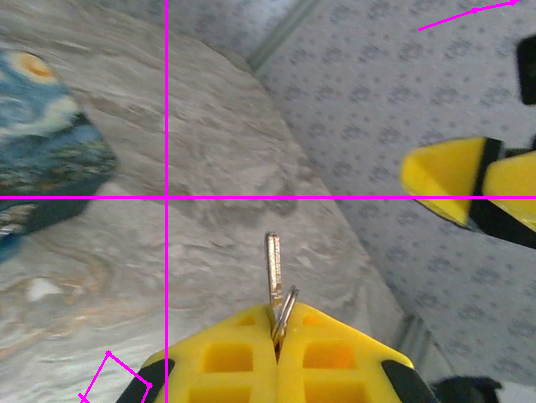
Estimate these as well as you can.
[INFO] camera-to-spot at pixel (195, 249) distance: 38.8 cm
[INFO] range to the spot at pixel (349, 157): 74.9 cm
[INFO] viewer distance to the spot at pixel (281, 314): 7.7 cm
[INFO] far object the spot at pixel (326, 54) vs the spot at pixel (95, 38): the spot at pixel (326, 54)
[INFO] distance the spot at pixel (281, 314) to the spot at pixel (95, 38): 51.9 cm
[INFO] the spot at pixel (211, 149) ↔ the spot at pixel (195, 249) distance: 18.8 cm
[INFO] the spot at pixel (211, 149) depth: 51.5 cm
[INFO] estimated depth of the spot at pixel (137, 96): 45.7 cm
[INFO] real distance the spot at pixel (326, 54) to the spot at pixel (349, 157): 24.4 cm
